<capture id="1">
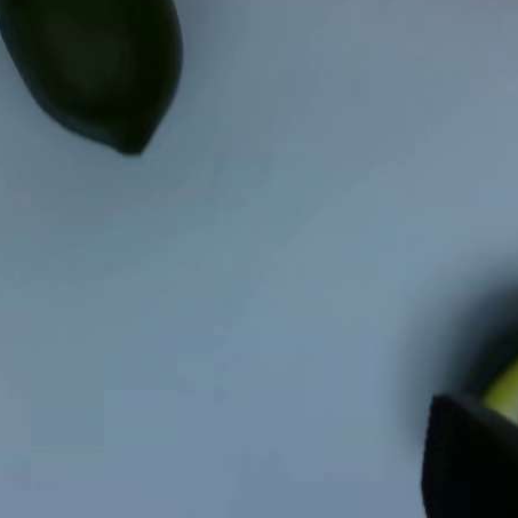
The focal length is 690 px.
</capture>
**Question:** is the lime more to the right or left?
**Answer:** Left.

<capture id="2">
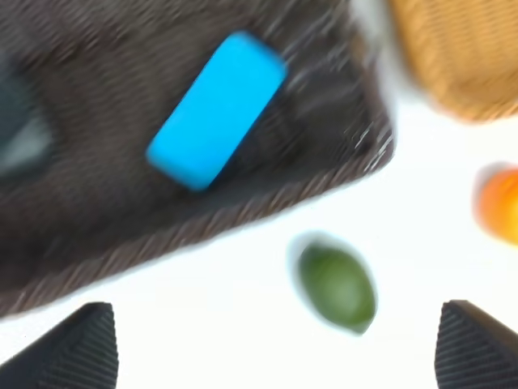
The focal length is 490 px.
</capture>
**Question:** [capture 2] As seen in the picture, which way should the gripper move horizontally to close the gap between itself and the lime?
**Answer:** Right.

